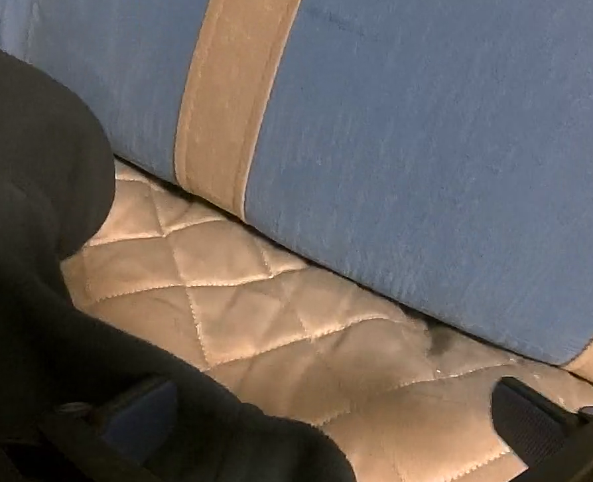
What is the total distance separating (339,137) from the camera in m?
0.189

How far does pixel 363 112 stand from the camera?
0.181 metres

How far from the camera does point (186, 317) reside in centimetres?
20.3

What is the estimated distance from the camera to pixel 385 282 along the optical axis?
21.2 cm

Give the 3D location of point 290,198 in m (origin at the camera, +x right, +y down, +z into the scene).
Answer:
(-0.002, -0.018, 0.210)

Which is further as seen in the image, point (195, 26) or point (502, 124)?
point (195, 26)

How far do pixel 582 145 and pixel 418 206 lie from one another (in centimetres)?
6.7

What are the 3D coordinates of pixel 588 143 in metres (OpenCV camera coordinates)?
(0.103, -0.036, 0.152)

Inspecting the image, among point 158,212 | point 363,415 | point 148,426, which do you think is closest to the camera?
point 148,426

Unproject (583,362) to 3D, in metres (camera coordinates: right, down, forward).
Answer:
(0.124, 0.052, 0.186)

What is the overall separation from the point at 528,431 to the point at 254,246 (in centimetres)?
16.5

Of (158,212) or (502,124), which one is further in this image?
(158,212)

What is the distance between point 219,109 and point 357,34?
0.067 metres

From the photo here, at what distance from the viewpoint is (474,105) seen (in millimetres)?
164

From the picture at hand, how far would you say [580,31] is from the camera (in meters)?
0.141

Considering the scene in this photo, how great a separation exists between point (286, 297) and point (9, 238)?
0.120 meters

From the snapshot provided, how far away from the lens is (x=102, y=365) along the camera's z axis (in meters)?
0.128

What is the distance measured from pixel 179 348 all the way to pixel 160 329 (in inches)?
0.48

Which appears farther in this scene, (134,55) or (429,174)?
(134,55)

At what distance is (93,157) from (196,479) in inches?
5.62

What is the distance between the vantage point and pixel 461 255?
7.42 inches

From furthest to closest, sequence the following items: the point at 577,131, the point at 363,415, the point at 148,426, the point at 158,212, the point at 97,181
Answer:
the point at 158,212
the point at 97,181
the point at 363,415
the point at 577,131
the point at 148,426

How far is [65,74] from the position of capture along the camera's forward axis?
0.230 meters
